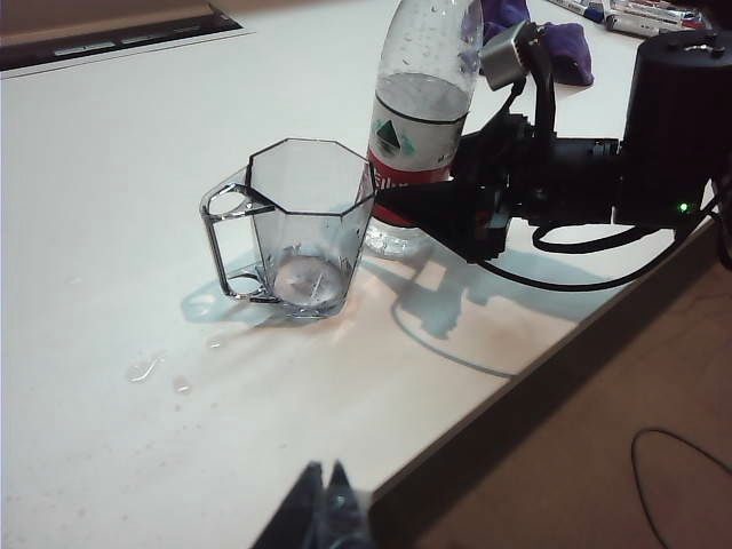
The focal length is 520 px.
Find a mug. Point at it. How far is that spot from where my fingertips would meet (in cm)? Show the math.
Where the fingertips would meet: pixel (324, 484), depth ≈ 9.5 cm
Mug: pixel (305, 189), depth ≈ 35.2 cm
Forward = object depth − fingertip depth = 35.2 − 9.5 = 25.7 cm
Right of the fingertips ≈ -3.8 cm
Down from the fingertips ≈ -9.7 cm
Total distance = √(forward² + right² + down²) = √(25.7² + (-3.8)² + (-9.7)²) = 27.7 cm
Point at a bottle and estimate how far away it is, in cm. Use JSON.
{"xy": [428, 69], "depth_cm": 31.0}
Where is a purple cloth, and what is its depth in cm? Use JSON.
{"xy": [565, 42], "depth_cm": 66.5}
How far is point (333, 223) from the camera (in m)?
0.299
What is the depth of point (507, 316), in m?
0.393
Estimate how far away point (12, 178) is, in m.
0.427
